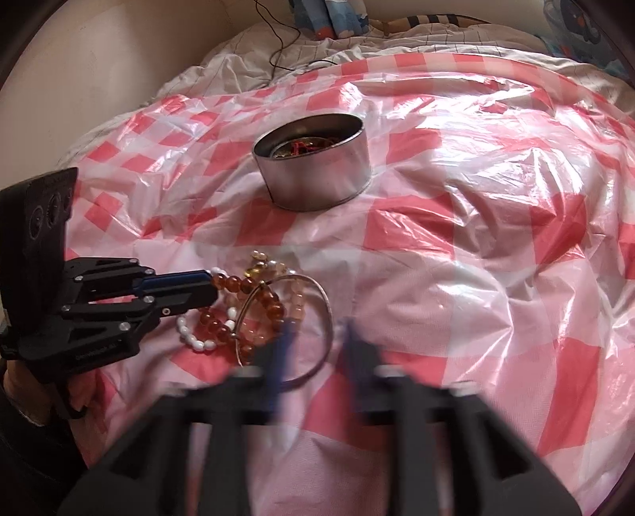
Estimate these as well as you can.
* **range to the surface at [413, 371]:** 101 millimeters
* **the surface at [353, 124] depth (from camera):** 193 millimeters
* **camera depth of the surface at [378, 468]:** 66 millimeters
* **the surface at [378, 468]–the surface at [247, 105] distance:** 606 millimeters
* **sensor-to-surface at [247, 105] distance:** 445 millimeters
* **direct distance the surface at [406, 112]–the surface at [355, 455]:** 316 millimeters
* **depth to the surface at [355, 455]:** 74 millimeters
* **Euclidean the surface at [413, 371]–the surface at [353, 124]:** 201 millimeters
